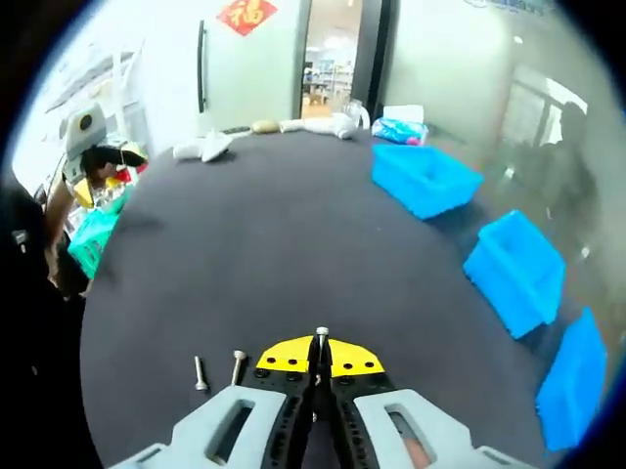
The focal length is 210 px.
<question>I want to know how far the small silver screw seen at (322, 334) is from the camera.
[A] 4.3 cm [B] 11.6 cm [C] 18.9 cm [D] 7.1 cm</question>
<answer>[B] 11.6 cm</answer>
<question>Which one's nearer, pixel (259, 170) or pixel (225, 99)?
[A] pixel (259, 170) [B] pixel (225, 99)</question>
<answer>[A] pixel (259, 170)</answer>
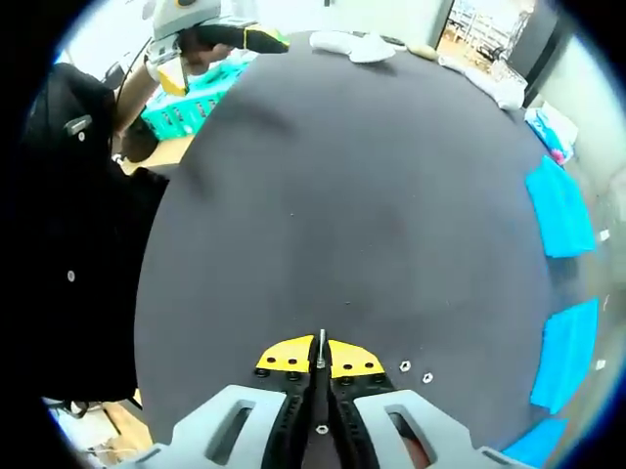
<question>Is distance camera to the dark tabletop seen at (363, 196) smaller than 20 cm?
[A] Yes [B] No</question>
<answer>[A] Yes</answer>
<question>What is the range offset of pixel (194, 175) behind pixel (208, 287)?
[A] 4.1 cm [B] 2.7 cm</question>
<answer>[B] 2.7 cm</answer>
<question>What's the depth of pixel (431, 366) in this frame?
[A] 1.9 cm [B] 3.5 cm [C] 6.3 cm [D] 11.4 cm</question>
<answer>[D] 11.4 cm</answer>
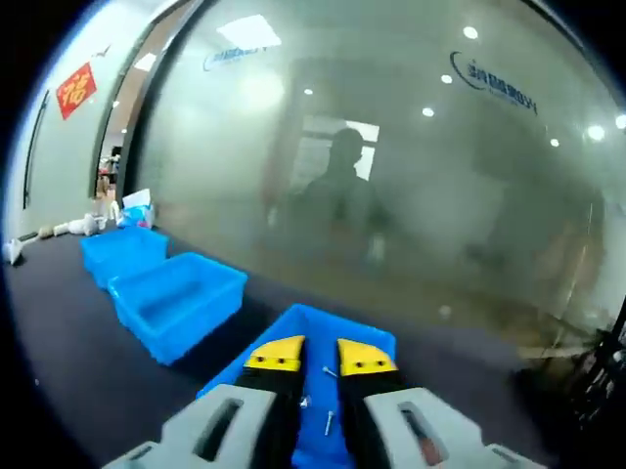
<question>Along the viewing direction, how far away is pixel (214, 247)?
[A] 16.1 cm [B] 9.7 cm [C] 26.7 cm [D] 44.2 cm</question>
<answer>[D] 44.2 cm</answer>
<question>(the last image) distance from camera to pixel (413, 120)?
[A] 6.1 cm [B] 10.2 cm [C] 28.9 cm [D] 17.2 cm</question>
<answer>[C] 28.9 cm</answer>
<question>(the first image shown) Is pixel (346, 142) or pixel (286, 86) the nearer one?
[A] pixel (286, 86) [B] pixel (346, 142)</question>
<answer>[B] pixel (346, 142)</answer>
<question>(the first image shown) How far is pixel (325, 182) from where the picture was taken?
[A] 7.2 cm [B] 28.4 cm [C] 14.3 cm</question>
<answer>[B] 28.4 cm</answer>
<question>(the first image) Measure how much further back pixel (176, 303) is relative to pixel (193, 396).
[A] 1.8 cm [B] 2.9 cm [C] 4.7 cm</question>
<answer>[C] 4.7 cm</answer>
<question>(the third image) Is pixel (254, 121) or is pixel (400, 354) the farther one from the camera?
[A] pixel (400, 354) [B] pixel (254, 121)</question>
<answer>[B] pixel (254, 121)</answer>
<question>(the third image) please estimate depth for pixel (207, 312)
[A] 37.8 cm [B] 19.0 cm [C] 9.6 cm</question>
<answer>[B] 19.0 cm</answer>
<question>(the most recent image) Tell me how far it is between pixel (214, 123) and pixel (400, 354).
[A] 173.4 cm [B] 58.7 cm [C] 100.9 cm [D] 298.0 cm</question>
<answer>[B] 58.7 cm</answer>
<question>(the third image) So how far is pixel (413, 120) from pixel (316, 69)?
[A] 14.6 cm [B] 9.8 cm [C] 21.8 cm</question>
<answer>[C] 21.8 cm</answer>
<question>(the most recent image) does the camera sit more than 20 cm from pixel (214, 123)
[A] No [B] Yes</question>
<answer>[B] Yes</answer>
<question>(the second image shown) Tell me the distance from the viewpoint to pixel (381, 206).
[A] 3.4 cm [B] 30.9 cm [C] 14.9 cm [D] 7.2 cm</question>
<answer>[C] 14.9 cm</answer>
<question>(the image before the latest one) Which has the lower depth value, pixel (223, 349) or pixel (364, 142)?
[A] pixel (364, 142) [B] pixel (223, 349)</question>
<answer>[B] pixel (223, 349)</answer>
